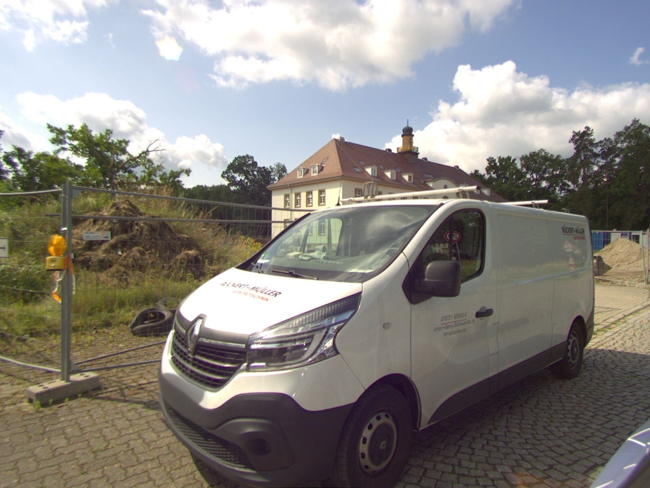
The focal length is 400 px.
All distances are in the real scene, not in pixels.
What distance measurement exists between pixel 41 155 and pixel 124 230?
44.0 metres

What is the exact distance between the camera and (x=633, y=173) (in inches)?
2863

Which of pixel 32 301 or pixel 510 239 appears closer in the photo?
pixel 510 239

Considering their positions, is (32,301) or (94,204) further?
(94,204)

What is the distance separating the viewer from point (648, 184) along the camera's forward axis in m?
73.3

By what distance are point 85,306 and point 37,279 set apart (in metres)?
2.11

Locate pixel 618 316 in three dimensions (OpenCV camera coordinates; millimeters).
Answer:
(6331, 1509, 8857)

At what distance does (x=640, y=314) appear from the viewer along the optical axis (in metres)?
9.09

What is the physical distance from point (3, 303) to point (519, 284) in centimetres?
825

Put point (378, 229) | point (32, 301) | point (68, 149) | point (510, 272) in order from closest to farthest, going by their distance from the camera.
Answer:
point (510, 272), point (378, 229), point (32, 301), point (68, 149)

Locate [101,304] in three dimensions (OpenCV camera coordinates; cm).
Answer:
(-389, 101, 695)

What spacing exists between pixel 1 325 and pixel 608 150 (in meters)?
95.9

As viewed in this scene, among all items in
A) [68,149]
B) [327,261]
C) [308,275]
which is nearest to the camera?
[308,275]

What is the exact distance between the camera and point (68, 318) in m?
6.33

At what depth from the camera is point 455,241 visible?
12.2ft

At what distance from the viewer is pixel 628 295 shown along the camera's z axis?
1214 centimetres

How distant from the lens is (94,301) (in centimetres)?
688

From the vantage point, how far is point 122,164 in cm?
5659

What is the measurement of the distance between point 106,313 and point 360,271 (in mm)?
5718

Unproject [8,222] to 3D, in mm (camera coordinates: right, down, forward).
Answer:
(-7370, -481, 9227)

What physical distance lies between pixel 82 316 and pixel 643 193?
9096 centimetres

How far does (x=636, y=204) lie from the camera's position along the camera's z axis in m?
74.2

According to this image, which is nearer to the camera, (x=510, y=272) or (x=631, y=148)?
(x=510, y=272)
